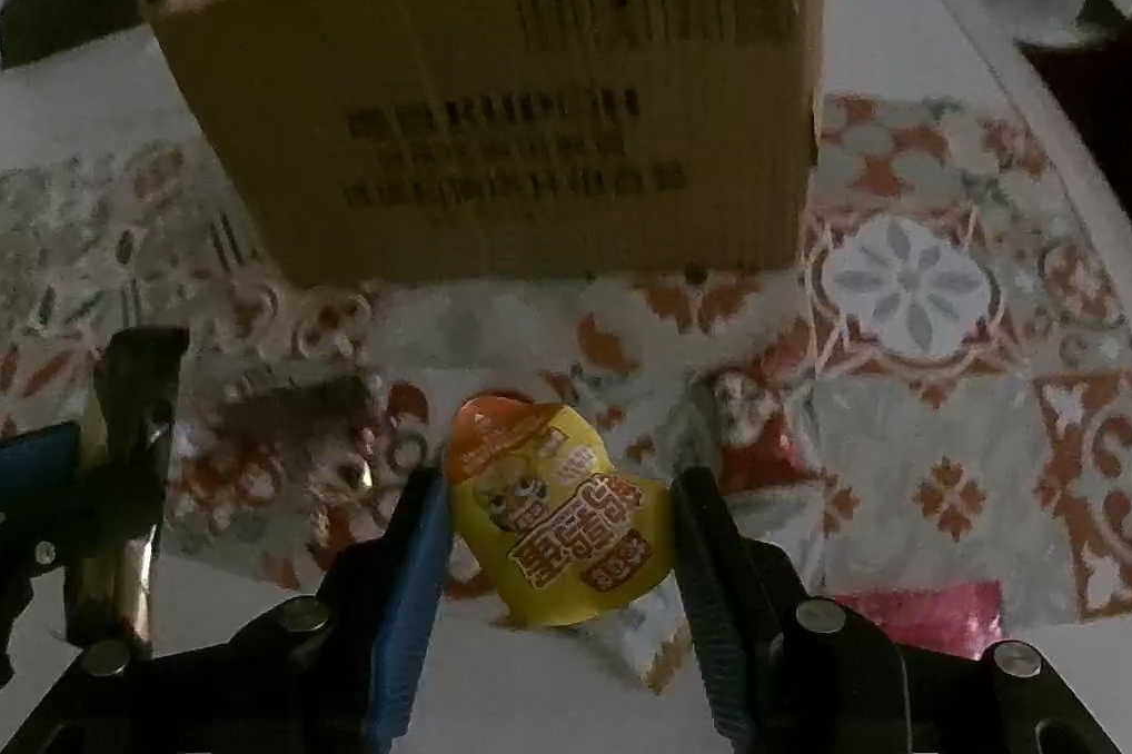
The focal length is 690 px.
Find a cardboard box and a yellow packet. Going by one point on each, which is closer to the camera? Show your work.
Cardboard box: pixel (504, 55), depth ≈ 20.4 cm
Yellow packet: pixel (572, 536), depth ≈ 11.1 cm
Depths: 11.1 < 20.4
Closer to the camera: yellow packet
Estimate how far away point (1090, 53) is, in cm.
41.5
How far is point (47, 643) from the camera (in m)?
0.199
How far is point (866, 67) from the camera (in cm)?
36.9
